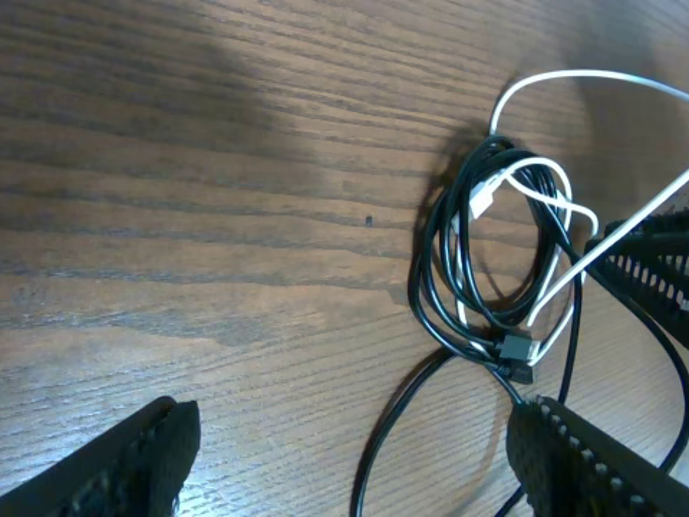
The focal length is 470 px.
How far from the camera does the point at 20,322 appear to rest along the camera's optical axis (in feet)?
0.44

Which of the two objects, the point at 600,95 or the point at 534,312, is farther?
the point at 600,95

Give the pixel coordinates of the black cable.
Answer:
[429, 287]

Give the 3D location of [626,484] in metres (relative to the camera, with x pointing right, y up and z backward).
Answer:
(0.038, -0.031, -0.061)

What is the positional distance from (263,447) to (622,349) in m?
0.28

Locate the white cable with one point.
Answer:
(600, 75)

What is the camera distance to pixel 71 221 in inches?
5.61

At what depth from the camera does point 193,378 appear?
163 mm

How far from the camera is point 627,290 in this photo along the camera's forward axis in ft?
0.85

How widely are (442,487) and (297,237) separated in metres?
0.15

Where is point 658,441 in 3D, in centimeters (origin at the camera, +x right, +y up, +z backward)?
(25.7, -15.0, -37.0)

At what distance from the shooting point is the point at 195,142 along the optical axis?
164 mm

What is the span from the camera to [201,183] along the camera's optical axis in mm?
165

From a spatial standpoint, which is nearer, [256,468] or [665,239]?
[256,468]

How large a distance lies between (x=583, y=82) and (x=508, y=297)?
16.4 centimetres

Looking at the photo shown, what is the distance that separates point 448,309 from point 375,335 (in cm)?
4.7

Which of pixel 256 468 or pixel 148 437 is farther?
pixel 256 468

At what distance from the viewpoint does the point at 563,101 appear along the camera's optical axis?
0.965 feet

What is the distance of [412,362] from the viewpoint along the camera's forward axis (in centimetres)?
21.9
